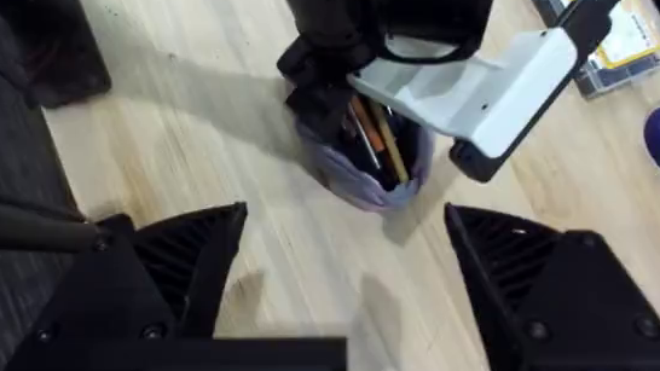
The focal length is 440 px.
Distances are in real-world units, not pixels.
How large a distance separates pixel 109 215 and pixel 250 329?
0.592 ft

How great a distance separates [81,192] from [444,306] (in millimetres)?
392

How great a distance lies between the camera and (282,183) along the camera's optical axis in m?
0.476

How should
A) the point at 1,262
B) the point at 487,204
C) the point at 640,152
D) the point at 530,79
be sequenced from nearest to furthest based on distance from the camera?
the point at 530,79, the point at 487,204, the point at 640,152, the point at 1,262

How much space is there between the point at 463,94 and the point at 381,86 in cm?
5.9

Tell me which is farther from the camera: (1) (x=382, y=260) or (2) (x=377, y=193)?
(1) (x=382, y=260)

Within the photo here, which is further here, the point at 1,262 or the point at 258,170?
the point at 1,262

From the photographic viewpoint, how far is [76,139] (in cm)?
45.3

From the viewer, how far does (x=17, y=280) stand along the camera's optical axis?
1258 mm

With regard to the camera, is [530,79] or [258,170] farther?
[258,170]

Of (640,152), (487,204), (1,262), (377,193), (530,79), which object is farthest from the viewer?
(1,262)

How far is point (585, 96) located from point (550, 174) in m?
0.118

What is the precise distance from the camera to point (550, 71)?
235mm

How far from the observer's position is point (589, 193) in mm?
529

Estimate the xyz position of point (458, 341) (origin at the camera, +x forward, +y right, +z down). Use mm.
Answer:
(474, 138, 167)

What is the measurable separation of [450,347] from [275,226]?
22.6cm

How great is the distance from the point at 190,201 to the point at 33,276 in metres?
1.090

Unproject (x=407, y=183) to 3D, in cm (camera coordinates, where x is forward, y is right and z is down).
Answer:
(45.1, 8.0, -0.3)

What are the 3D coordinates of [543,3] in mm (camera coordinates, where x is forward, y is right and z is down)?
(550, 272, -233)

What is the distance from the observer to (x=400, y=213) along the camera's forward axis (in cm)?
48.9

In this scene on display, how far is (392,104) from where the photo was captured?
290mm

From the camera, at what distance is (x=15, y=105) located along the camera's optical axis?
1.342 metres

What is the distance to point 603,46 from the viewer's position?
52.6cm
